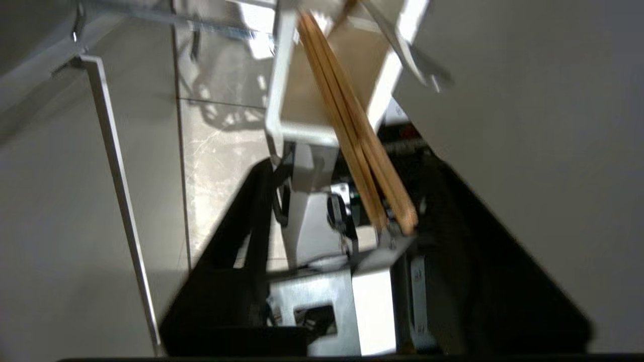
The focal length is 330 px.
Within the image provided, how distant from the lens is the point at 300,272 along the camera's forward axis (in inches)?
16.54

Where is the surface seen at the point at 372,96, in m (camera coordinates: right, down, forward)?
(0.032, -0.054, 0.199)

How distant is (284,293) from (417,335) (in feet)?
0.659

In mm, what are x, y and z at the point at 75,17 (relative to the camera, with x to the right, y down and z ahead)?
(-219, -150, 293)

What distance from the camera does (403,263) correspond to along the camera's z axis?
42.1 cm

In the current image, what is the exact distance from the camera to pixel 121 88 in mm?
407

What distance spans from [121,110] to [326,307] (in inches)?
14.15

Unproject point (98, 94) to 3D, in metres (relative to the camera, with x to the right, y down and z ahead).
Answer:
(-0.229, -0.094, 0.338)

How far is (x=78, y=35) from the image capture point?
0.980ft

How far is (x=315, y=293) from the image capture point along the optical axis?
0.418 m

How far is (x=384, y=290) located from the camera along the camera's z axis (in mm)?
418

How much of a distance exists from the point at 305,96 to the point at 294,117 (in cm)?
1.6

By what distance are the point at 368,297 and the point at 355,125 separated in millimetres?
295

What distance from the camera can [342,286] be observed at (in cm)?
41.6

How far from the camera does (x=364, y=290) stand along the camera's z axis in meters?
0.416

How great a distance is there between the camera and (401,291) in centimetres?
42.5
